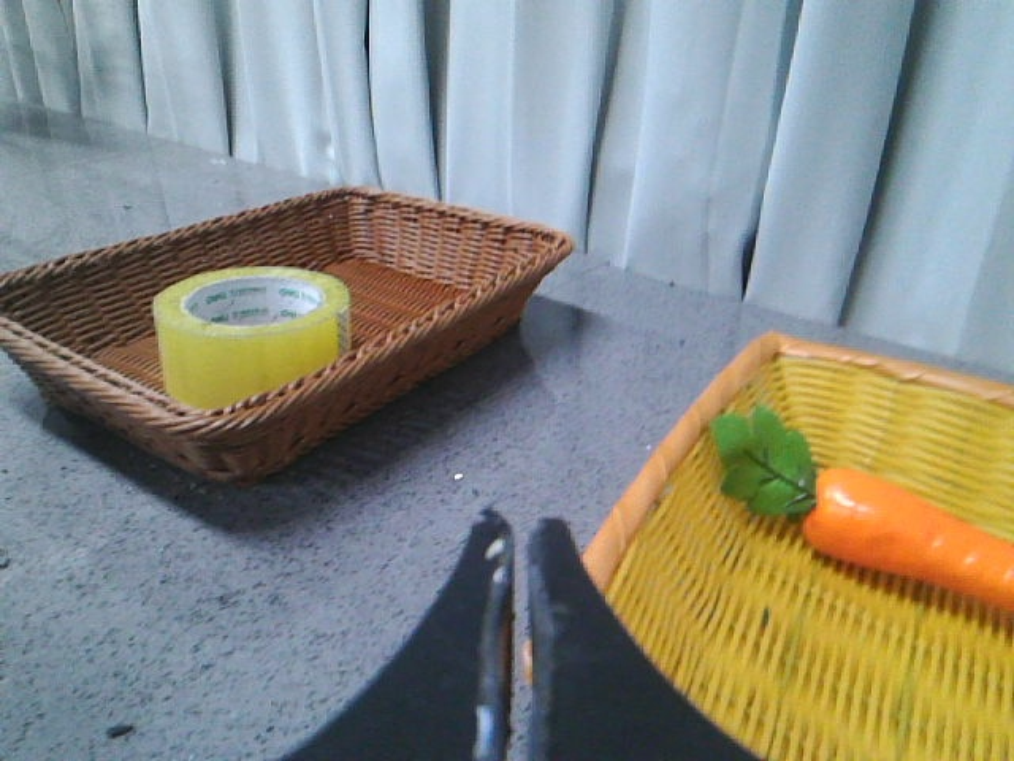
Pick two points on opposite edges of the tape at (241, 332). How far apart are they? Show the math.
Actual span ≈ 10.2 cm
Edges: (158, 347), (348, 320)
Span in the image = √((348 - 158)² + (347 - 320)²) = 192 px
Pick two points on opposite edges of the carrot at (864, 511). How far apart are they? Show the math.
Actual span ≈ 4.0 cm
Edges: (839, 559), (883, 479)
Span in the image = √((883 - 839)² + (559 - 479)²) = 91 px
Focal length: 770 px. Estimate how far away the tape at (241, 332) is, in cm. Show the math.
Depth = focal length × actual span / span in the image = 770 × 10.2 / 192 = 40.9 cm
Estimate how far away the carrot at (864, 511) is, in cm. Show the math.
Depth = focal length × actual span / span in the image = 770 × 4.0 / 91 = 33.8 cm
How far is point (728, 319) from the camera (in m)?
0.62
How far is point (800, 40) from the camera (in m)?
0.55
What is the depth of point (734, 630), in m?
0.32
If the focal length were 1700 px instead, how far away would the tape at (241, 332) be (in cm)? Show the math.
Depth = focal length × actual span / span in the image = 1700 × 10.2 / 192 = 90.3 cm
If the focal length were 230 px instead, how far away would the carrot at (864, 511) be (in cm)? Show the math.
Depth = focal length × actual span / span in the image = 230 × 4.0 / 91 = 10.1 cm
